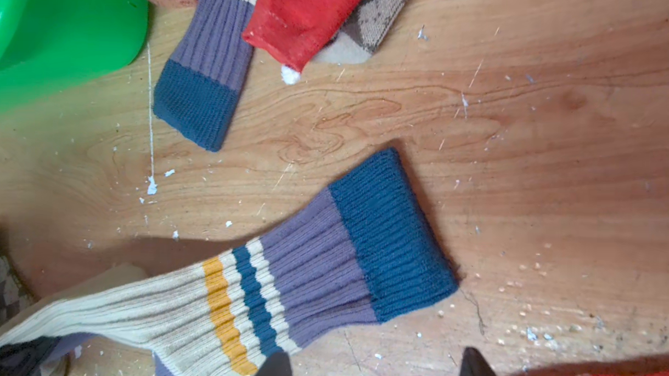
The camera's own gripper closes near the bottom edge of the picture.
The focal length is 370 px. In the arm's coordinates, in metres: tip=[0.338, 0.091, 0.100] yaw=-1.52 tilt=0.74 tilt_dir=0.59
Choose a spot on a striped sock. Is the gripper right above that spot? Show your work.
Striped sock: pixel (348, 265)
Going straight down, the gripper lands at: (458, 304)
Gap right in the image ≈ -0.057 m
Gap up in the image ≈ 0.014 m
Image right, in the arm's axes = (cos(yaw), sin(yaw)) = (cos(-1.52), sin(-1.52)) = (0.051, -0.999)
Image up, in the arm's axes = (-sin(yaw), cos(yaw)) = (0.999, 0.051)
Move = gap right × image right + gap up × image up = -0.057 × (0.051, -0.999) + 0.014 × (0.999, 0.051) = (0.011, 0.058) m
Target = tip + move = (0.338, 0.091) + (0.011, 0.058) = (0.349, 0.149) m
Distance to move = √(0.011² + 0.058²) = 0.059 m
Lined up (within 0.02 m)? 0.059 ≥ 0.02, so no
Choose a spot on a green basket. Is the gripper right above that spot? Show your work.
Green basket: pixel (4, 7)
Going straight down, the gripper lands at: (458, 304)
Gap right in the image ≈ -0.214 m
Gap up in the image ≈ 0.139 m
Image right, in the arm's axes = (cos(yaw), sin(yaw)) = (cos(-1.52), sin(-1.52)) = (0.051, -0.999)
Image up, in the arm's axes = (-sin(yaw), cos(yaw)) = (0.999, 0.051)
Move = gap right × image right + gap up × image up = -0.214 × (0.051, -0.999) + 0.139 × (0.999, 0.051) = (0.128, 0.221) m
Target = tip + move = (0.338, 0.091) + (0.128, 0.221) = (0.466, 0.312) m
Distance to move = √(0.128² + 0.221²) = 0.255 m
Lined up (within 0.02 m)? 0.255 ≥ 0.02, so no
